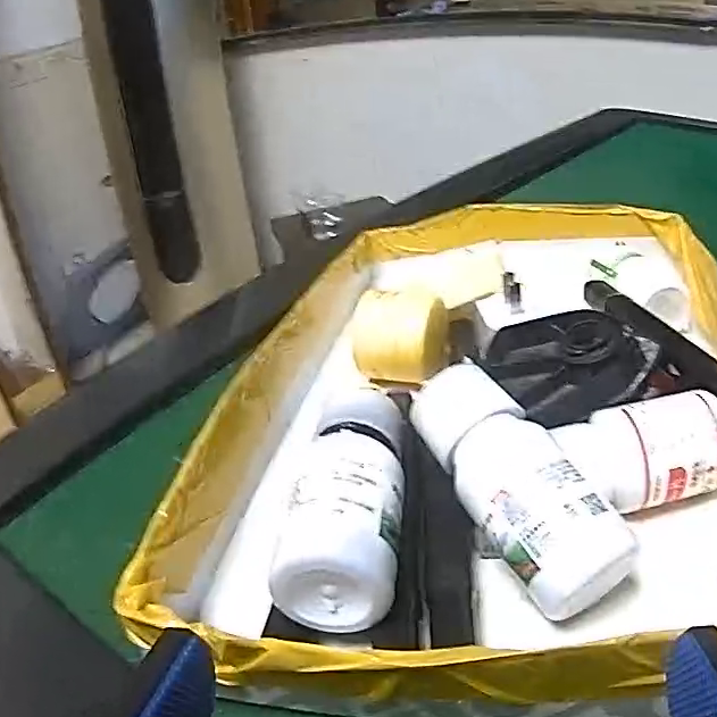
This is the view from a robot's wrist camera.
[request] If this photo were flipped top-to-bottom, would the black tube be to the left or right of the yellow tape roll?
[reply] Right
[request] Is a small leftward camera yaw a good way to centre the black tube?
[reply] No
[request] If the yellow tape roll were spun around to face directly away from the tall silver air conditioner, which side of the picture would it be facing, right or left?
[reply] Right
[request] Does the tall silver air conditioner fail to be nearer the lens than the black tube?
[reply] Yes
[request] Using a heat-style depth colormap where near is light and far is dark, would the tall silver air conditioner or the yellow tape roll be the darker patch? Answer the tall silver air conditioner or the yellow tape roll.
[reply] The tall silver air conditioner
